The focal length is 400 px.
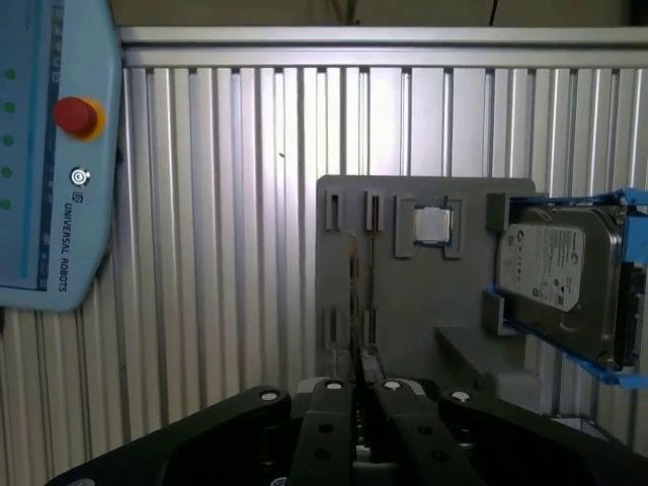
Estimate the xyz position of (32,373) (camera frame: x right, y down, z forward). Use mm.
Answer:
(-289, 124, 392)

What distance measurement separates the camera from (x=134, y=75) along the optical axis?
1.192ft

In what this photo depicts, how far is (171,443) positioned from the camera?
8.4 cm

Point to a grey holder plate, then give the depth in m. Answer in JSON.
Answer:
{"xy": [405, 305], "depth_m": 0.382}

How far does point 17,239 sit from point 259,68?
0.263m

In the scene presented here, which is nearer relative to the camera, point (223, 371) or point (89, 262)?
point (89, 262)

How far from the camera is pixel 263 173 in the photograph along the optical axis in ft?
1.231

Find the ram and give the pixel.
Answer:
(355, 289)

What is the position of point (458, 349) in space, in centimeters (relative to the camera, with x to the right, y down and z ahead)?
(10.9, 8.3, 32.5)

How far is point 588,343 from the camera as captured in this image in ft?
0.836

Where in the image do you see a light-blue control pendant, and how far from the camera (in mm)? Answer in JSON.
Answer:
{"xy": [52, 152], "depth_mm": 340}

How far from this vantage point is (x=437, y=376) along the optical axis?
1.283ft

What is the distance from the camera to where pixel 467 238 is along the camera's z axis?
37.6 centimetres

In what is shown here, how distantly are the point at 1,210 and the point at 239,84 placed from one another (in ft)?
0.774

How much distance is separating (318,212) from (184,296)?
0.500 feet

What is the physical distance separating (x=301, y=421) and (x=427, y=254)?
29.4 cm

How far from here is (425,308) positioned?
38.3cm

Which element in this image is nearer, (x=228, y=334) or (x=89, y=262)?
(x=89, y=262)

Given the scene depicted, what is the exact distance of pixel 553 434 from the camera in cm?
8.7
